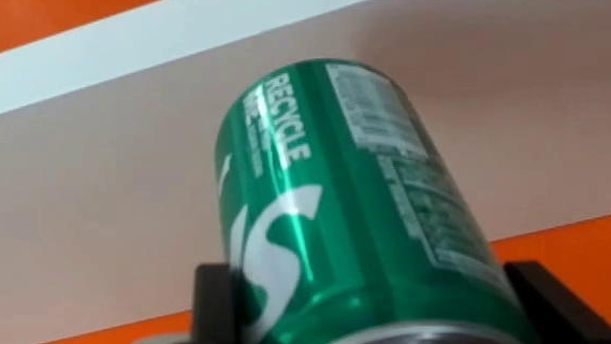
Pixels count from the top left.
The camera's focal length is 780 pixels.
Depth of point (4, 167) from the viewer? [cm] Close to 27.5 cm.
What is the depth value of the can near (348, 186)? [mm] Around 158 mm.
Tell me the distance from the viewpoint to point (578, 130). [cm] It's roughly 31.7 cm from the lens.
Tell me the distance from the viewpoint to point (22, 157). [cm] Depth: 27.1 cm.
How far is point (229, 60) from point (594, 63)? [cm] About 12.5 cm, straight-line.
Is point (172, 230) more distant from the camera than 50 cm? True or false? false
